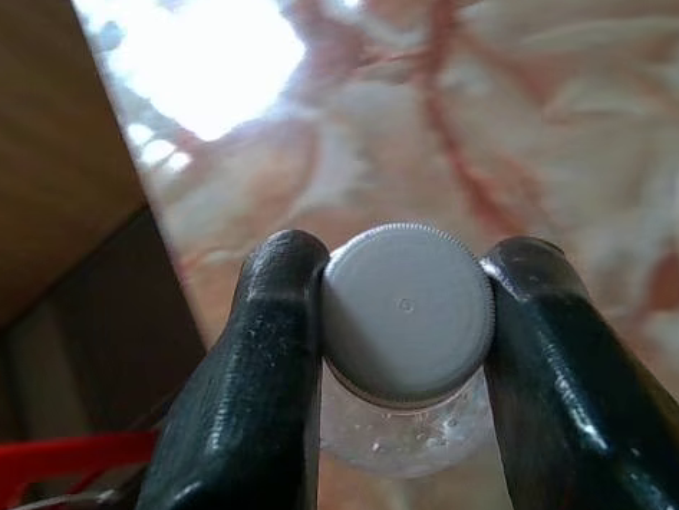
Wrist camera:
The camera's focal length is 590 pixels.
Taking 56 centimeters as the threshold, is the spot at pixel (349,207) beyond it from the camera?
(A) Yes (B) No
(B)
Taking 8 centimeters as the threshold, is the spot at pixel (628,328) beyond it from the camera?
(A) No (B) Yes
(B)
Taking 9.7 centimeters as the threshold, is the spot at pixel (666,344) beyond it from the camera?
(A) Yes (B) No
(A)
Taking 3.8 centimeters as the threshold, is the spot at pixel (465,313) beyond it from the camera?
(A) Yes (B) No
(A)
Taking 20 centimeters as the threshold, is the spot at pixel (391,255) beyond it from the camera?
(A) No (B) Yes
(A)
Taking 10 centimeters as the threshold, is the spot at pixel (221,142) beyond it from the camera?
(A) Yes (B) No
(A)
